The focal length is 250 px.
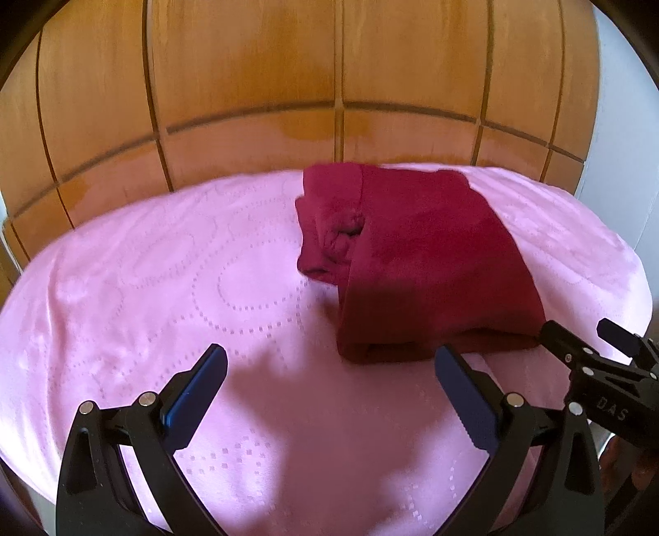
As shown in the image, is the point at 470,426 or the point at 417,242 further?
the point at 417,242

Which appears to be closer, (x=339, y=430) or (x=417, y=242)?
(x=339, y=430)

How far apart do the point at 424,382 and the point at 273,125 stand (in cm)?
49.9

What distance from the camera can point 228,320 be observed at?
212 millimetres

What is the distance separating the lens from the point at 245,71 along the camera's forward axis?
0.344 m

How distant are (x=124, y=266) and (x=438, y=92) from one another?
2.256ft

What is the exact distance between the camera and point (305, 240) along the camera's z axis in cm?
22.1

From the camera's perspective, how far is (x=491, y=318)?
0.541 feet

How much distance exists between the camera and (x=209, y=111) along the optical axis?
0.382m

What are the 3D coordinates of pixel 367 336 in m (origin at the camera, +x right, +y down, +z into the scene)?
(0.025, 0.040, 0.161)

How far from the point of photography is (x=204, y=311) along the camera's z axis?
21.9 cm

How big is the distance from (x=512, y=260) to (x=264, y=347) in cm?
25.0

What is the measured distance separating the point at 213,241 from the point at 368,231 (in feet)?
0.702

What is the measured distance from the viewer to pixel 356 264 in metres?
0.167

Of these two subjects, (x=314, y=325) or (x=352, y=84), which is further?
(x=352, y=84)

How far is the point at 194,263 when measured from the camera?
0.269m

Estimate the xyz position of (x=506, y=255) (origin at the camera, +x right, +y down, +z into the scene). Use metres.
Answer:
(0.181, -0.021, 0.213)
